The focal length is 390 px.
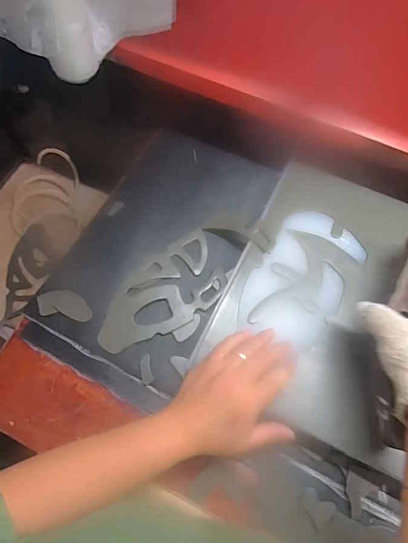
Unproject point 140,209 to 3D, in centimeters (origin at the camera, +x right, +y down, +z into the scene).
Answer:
(-9.0, -8.7, 55.3)

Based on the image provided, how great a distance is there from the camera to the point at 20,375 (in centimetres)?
46.9

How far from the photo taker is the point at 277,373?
0.407m

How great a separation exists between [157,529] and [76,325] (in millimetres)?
269

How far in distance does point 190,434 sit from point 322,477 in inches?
6.07

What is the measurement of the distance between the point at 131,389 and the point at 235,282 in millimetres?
176

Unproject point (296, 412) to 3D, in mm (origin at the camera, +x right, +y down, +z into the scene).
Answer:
(104, 157, 441)

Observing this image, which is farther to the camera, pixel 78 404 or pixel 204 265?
pixel 204 265

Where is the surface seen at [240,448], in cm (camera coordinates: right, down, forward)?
(3.6, 17.3, 38.5)

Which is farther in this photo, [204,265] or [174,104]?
[174,104]

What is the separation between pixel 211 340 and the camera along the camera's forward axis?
0.454 m

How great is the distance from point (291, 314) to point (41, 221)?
1.994 ft

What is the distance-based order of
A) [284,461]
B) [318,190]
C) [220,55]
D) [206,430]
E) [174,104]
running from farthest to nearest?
[174,104] → [318,190] → [220,55] → [284,461] → [206,430]

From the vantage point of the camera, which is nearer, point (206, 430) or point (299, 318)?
point (206, 430)

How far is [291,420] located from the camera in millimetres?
440

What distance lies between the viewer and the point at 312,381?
1.457 ft

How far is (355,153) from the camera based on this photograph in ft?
1.722

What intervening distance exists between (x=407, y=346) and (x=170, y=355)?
0.256 m

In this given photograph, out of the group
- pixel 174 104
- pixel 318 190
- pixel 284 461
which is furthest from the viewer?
pixel 174 104

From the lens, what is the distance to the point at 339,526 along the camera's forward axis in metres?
0.397

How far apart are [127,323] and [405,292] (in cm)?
31.2

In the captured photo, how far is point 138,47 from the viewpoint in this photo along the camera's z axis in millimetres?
461

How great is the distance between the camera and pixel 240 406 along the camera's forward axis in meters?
0.394
